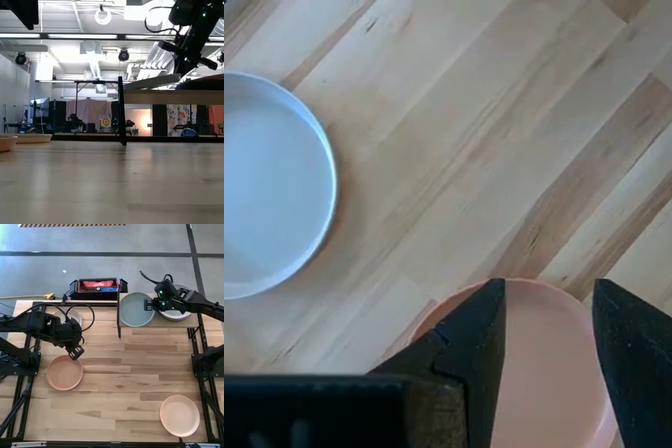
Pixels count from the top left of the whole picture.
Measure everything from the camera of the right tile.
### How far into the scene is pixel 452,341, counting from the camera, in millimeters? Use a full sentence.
In camera coordinates, pixel 452,341 has a depth of 71 millimeters.

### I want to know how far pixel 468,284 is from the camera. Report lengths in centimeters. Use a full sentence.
The z-distance from the camera to pixel 468,284 is 35.0 centimeters.

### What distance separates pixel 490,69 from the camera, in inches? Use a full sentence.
The camera sees pixel 490,69 at a depth of 13.9 inches.

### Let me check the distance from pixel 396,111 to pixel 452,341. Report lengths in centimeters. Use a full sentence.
The distance of pixel 396,111 from pixel 452,341 is about 31.9 centimeters.

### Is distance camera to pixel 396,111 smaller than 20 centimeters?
no

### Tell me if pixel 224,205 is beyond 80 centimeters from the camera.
no

